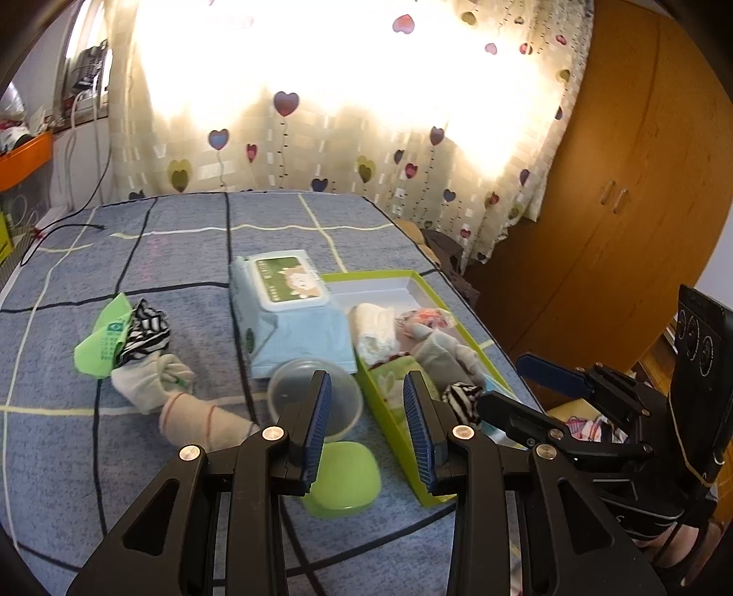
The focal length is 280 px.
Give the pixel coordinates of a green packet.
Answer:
(103, 342)

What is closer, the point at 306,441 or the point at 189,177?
the point at 306,441

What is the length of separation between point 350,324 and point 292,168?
20.51 inches

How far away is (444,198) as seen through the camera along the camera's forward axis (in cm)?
92.4

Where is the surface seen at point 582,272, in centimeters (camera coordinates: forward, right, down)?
(74.5, 74.5, -12.2)

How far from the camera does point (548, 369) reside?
0.527 ft

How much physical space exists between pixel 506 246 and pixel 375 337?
0.959 metres

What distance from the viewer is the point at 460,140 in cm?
76.0

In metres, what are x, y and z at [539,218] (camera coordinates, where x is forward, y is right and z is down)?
(0.865, 0.650, -0.332)

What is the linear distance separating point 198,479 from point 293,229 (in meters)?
0.460

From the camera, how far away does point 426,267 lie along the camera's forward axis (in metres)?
0.473

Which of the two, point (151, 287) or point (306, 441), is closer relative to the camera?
point (306, 441)

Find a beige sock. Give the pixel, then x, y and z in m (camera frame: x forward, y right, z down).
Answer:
(183, 404), at (0.170, -0.135, 0.072)

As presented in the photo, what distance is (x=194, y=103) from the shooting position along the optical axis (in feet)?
1.242

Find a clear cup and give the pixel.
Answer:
(292,390)

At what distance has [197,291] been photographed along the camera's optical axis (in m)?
0.300

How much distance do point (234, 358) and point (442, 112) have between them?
0.856 m

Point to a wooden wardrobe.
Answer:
(618, 183)

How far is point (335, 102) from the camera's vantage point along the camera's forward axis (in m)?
0.525

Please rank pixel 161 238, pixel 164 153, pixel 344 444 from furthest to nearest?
pixel 164 153 → pixel 161 238 → pixel 344 444

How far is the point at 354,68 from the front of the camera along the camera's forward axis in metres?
0.489

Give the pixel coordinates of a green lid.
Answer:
(344, 477)
